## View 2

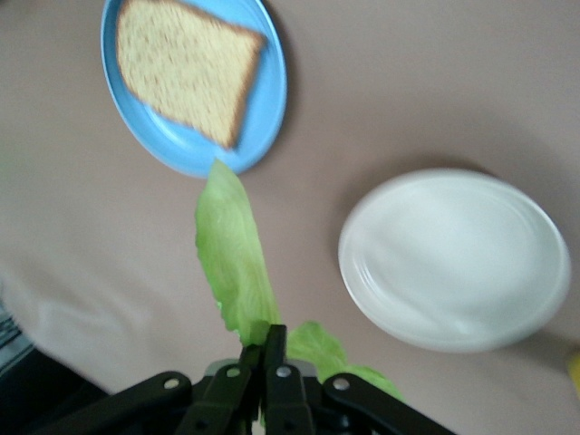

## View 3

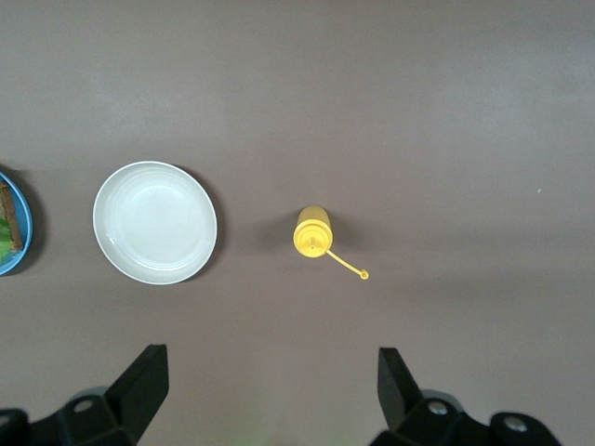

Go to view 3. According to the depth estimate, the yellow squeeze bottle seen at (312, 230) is forty-three centimetres from the camera.
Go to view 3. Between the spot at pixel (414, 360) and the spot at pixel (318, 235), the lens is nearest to the spot at pixel (318, 235).
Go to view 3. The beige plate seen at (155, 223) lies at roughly fifty-eight centimetres from the camera.
